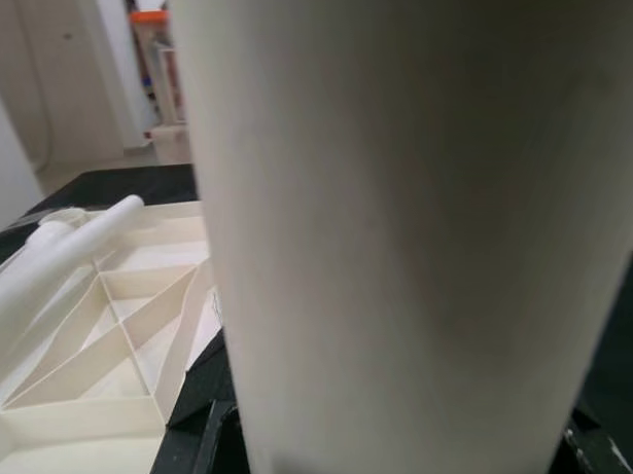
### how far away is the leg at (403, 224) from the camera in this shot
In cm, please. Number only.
4.7

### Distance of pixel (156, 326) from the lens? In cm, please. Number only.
32.5

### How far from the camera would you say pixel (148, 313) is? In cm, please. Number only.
32.3

